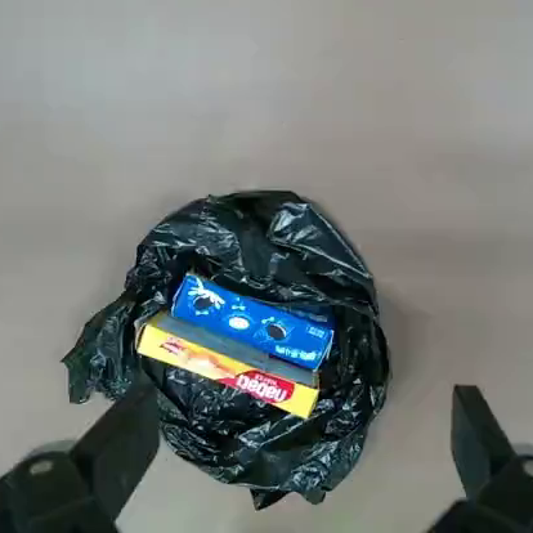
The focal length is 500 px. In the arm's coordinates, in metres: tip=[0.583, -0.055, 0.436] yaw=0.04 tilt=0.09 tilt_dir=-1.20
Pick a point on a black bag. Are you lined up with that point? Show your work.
Black bag: at (268, 246)
Going straight down, the gripper lands at: (323, 197)
Gap right in the picture ≈ -0.053 m
Gap up in the picture ≈ -0.036 m
Picture right, in the arm's axes = (cos(yaw), sin(yaw)) = (cos(0.04), sin(0.04)) = (0.999, 0.040)
Picture up, in the arm's axes = (-sin(yaw), cos(yaw)) = (-0.040, 0.999)
Move = gap right × picture right + gap up × picture up = -0.053 × (0.999, 0.040) + (-0.036) × (-0.040, 0.999) = (-0.052, -0.038) m
New position = tip + move = (0.583, -0.055) + (-0.052, -0.038) = (0.531, -0.093) m
Distance to move = √((-0.052)² + (-0.038)²) = 0.064 m
Lined up (within 0.02 m)? 0.064 ≥ 0.02, so no
